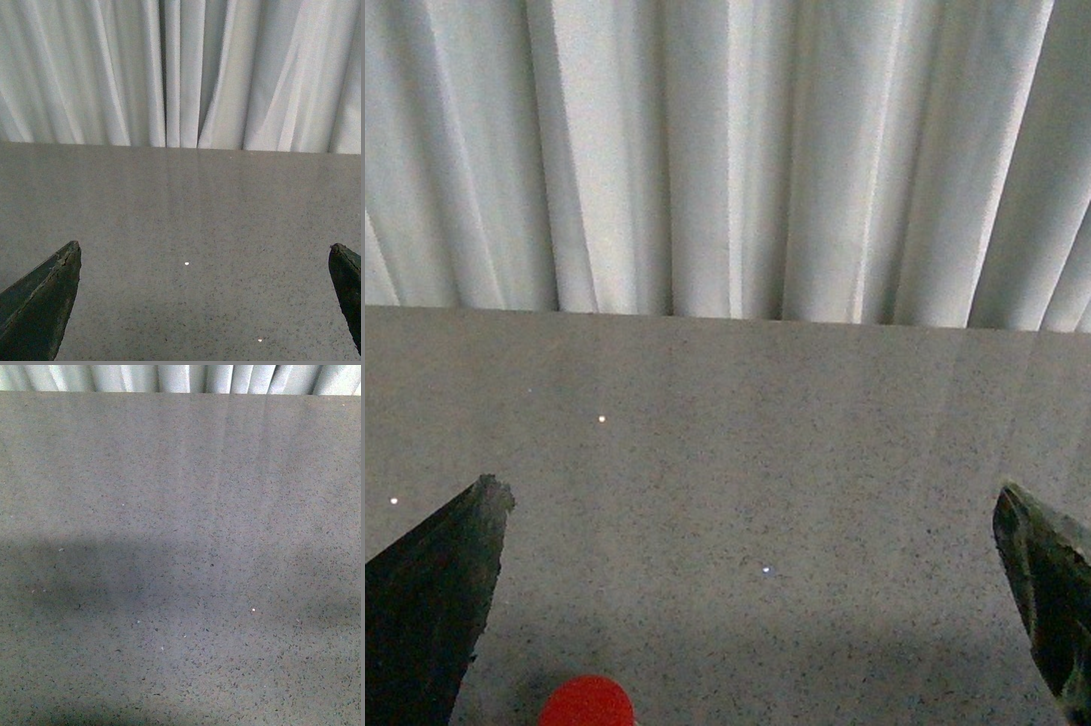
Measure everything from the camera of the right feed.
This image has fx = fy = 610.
From the current fingertip position, the red cap at column 587, row 705 is reached by moving five centimetres left, seventeen centimetres down and six centimetres forward.
